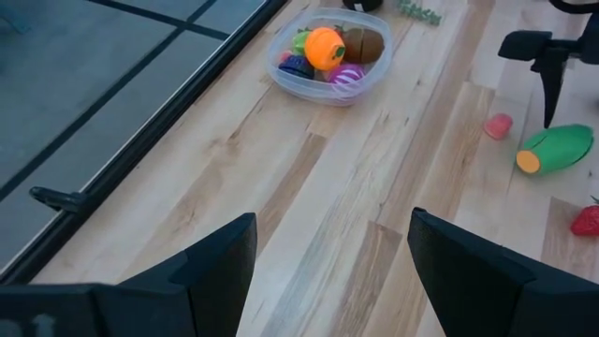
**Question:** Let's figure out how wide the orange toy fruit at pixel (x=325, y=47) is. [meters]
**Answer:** Best guess: 0.052 m.

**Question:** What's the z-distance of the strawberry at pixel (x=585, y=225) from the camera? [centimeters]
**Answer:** Roughly 30.6 cm from the viewpoint.

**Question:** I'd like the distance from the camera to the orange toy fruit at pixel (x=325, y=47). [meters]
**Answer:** I'd estimate 0.400 m.

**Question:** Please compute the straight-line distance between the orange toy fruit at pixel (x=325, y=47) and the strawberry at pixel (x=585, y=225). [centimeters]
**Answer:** Around 35.1 cm.

